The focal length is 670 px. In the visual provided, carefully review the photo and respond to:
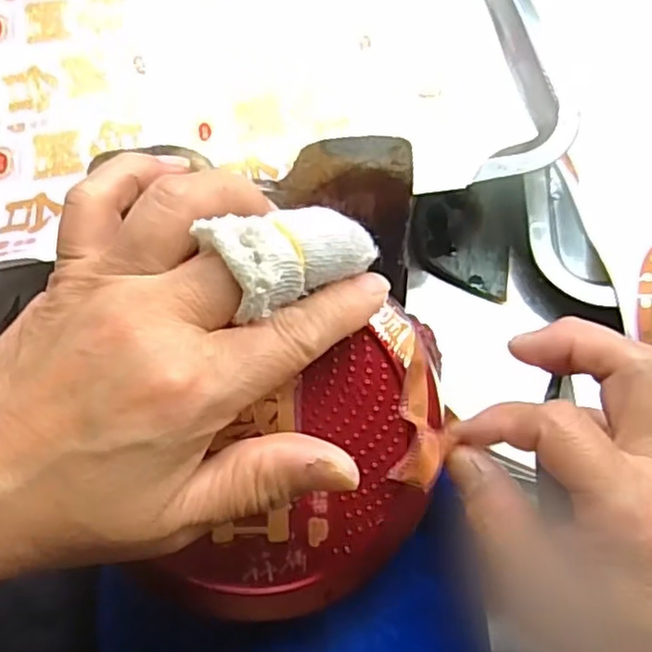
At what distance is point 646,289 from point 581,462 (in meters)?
0.178

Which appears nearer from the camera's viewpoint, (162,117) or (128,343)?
(128,343)

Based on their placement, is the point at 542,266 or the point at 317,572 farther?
the point at 542,266

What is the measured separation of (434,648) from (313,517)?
84mm

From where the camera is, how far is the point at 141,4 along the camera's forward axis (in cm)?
39.0

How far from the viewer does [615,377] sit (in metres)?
0.230

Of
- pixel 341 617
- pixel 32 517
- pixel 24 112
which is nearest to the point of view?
pixel 32 517

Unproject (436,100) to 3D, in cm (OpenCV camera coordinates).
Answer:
(5.9, -12.1, 36.1)

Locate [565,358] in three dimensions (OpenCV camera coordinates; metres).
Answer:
(0.086, 0.012, 0.240)

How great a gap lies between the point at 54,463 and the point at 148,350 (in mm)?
39

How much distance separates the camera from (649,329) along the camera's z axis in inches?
13.68

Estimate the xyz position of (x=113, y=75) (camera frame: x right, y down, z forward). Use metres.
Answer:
(-0.119, -0.140, 0.373)

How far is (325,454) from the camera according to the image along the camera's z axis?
19.2cm

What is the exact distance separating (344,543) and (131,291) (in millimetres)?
116

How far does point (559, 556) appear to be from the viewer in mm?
219

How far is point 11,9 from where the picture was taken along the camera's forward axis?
0.386 metres

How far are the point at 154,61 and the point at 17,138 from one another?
8.6 centimetres

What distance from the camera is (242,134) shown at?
0.354 m

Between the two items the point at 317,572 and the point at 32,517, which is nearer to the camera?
the point at 32,517

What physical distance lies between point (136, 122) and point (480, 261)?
8.07 inches

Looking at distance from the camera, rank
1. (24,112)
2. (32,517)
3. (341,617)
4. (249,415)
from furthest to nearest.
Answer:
1. (24,112)
2. (341,617)
3. (249,415)
4. (32,517)

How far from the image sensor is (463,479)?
0.242 meters

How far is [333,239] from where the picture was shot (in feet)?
0.690
